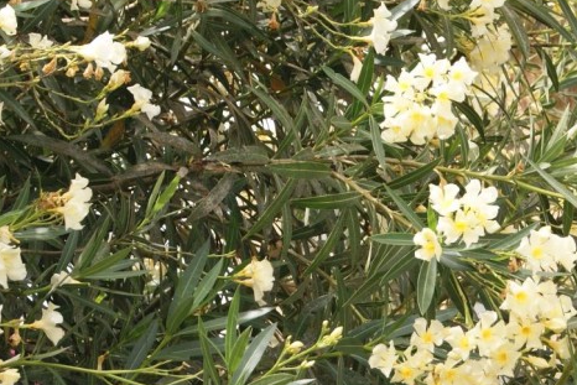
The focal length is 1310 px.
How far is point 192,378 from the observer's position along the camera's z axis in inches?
56.5

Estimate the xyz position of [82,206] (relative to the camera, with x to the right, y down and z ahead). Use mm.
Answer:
(-218, 15, 1397)

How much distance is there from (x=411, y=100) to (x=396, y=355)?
300 millimetres

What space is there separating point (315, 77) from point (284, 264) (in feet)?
0.92

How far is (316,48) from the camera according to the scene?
1.86 metres

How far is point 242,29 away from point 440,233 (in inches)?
18.6

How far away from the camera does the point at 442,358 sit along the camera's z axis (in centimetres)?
156

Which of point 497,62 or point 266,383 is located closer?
point 266,383

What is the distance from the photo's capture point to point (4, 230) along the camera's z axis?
1.35 meters

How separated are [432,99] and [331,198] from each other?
0.57 ft

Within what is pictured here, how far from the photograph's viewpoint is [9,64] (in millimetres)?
1463

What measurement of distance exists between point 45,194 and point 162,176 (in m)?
0.21

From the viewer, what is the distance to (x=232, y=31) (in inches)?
71.1

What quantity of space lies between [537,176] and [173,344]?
53 centimetres

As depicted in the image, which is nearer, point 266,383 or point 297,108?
point 266,383

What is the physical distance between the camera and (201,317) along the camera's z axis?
1.50 metres

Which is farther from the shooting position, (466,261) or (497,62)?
(497,62)

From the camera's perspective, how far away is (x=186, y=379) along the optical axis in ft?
4.67

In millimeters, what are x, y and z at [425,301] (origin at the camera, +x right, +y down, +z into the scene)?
(152, 121, 1444)

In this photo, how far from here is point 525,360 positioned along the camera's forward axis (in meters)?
1.56

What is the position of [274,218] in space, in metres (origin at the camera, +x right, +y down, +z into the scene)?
(-0.02, 0.03, 1.64)
